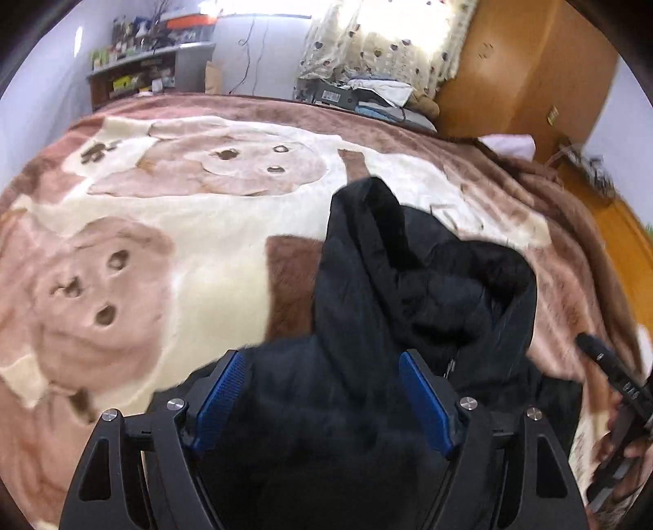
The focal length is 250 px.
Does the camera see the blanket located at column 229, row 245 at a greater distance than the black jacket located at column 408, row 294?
yep
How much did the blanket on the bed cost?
Can't tell from the photo.
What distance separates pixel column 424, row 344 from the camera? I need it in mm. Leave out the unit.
221
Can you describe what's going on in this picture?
A black hooded jacket lies on a brown and cream blanket with a teddy bear design, with gripper jaws with blue pads in front of it and a curtained window, a desk and a wooden cabinet in the background.
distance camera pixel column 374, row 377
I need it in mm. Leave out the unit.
200
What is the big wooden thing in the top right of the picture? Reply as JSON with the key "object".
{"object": "wardrobe"}
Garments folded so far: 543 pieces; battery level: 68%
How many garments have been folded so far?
543 pieces
